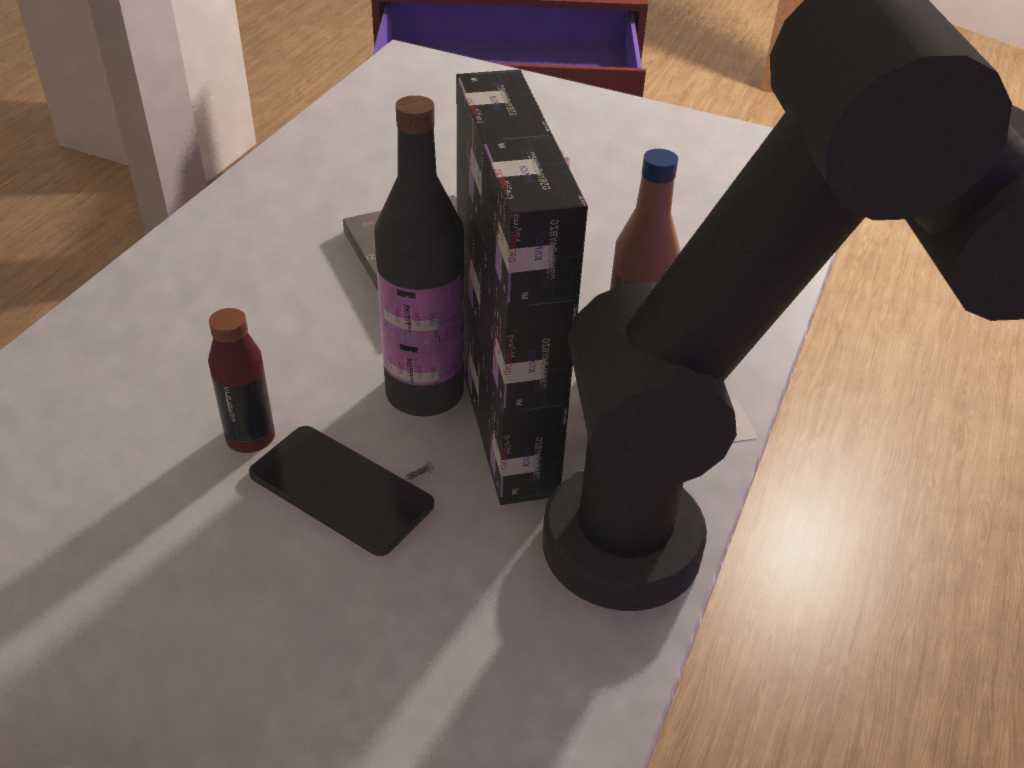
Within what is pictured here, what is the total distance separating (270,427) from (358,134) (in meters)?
0.562

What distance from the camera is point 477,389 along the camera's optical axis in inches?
37.15

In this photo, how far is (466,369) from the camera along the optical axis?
3.273 feet

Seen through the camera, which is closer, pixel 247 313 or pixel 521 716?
pixel 521 716

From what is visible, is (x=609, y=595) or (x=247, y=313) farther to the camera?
(x=247, y=313)

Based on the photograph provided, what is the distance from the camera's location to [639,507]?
0.777 metres

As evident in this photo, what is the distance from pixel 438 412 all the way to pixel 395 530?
5.94 inches

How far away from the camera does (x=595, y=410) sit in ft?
2.279

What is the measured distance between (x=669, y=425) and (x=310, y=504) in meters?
0.343

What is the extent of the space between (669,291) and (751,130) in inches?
31.85

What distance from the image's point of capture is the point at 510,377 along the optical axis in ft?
2.618

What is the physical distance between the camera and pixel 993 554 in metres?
1.879

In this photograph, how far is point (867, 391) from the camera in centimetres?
219.2

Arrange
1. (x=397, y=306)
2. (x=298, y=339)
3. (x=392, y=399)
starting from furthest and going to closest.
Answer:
1. (x=298, y=339)
2. (x=392, y=399)
3. (x=397, y=306)

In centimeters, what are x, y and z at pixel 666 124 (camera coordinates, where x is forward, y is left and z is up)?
(140.7, -21.0, 35.3)

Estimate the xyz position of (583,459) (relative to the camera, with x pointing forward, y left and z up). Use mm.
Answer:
(943, -65, -69)

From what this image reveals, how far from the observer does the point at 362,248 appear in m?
1.142
